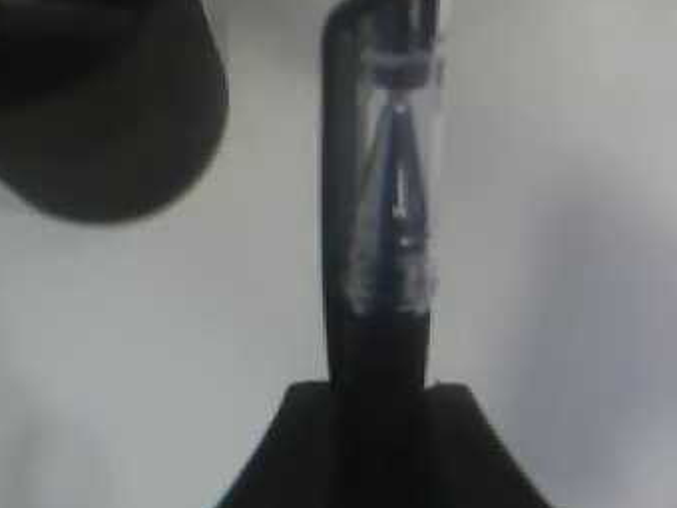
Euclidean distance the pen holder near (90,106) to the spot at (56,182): 0.043 m.
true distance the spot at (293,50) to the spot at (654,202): 0.125 m.
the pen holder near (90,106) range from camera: 0.236 m.
